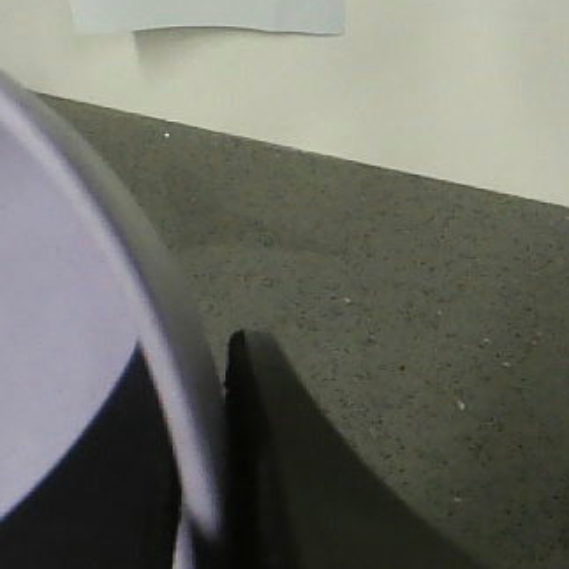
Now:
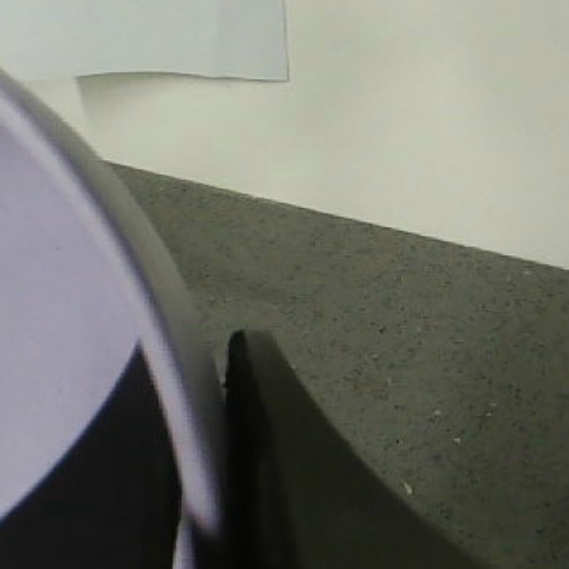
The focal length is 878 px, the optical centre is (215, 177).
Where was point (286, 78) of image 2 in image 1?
[342, 32]
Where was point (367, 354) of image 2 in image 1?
[418, 290]
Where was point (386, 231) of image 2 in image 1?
[433, 181]
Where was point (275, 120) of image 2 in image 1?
[329, 74]
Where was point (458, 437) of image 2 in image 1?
[507, 362]
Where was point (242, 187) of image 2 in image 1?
[293, 142]
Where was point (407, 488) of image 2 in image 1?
[460, 405]
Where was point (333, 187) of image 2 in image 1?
[382, 140]
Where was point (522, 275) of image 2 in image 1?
[564, 220]
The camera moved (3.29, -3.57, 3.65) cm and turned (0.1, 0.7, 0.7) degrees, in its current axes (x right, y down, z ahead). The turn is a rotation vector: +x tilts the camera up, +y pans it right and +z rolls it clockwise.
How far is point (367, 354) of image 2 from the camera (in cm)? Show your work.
Same point in image 1: (418, 290)
Lens distortion: small
Without the rotation = (418, 290) rotated by (-0.1, -0.7, -0.7) degrees = (408, 289)
Shift in y = 289 - 354 = -65 px
Pixels from centre = 289 - 177 = 112 px
Depth = (focal length * move down - pixels from centre * move ahead) / shift = (878 * (-3.57) - 112 * 3.65) / (-65) = (-3134.46 - 408.8) / (-65) = -3543.26 / (-65) = 54.5 cm
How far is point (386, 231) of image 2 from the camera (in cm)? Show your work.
Same point in image 1: (433, 181)
Lens distortion: small
Without the rotation = (433, 181) rotated by (-0.1, -0.7, -0.7) degrees = (422, 180)
Shift in y = 180 - 231 = -51 px
Pixels from centre = 180 - 177 = 3 px
Depth = (focal length * move down - pixels from centre * move ahead) / shift = (878 * (-3.57) - 3 * 3.65) / (-51) = (-3134.46 - 10.95) / (-51) = -3145.41 / (-51) = 61.7 cm
